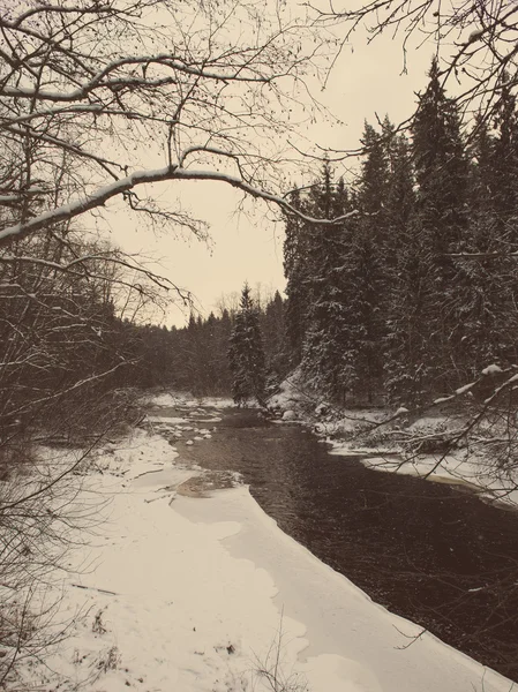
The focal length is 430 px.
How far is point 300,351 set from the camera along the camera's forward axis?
3703 cm

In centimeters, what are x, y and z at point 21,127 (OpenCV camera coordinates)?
(-159, -146, 289)

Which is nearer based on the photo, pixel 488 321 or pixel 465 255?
pixel 465 255

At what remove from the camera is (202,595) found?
7.16 meters

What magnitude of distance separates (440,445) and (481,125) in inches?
61.5

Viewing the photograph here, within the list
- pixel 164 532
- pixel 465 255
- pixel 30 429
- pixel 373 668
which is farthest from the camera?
pixel 164 532

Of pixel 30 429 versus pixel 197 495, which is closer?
pixel 30 429

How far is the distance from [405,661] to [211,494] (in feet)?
26.6

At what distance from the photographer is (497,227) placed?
3090 mm

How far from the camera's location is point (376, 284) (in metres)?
26.8

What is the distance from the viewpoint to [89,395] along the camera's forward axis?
12.6 ft

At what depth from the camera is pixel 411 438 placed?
2275 millimetres

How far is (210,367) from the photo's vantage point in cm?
6062

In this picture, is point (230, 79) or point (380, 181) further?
point (230, 79)

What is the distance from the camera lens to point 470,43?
1.70 meters

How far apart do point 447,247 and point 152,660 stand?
5.47 meters

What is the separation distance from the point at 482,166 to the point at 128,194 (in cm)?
234

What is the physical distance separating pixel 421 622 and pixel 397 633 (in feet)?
2.62

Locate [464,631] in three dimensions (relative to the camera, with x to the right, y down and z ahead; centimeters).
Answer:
(317, 441, 669)

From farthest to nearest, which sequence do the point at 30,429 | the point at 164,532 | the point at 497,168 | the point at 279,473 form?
the point at 279,473
the point at 164,532
the point at 30,429
the point at 497,168

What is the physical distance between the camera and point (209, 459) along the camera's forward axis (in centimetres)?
1836

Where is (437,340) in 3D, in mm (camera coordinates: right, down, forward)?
(1292, -38, 3125)

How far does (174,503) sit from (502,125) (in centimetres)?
1218
